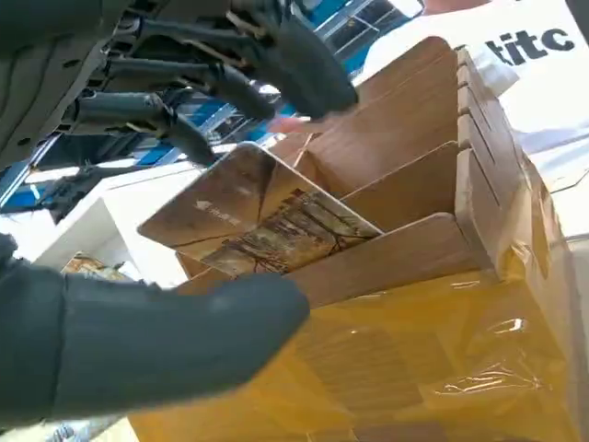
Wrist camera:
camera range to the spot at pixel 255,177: 0.094 meters
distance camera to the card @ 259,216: 0.106 meters
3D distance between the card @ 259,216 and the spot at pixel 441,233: 0.046 meters
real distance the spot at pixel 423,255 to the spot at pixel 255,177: 0.047 meters
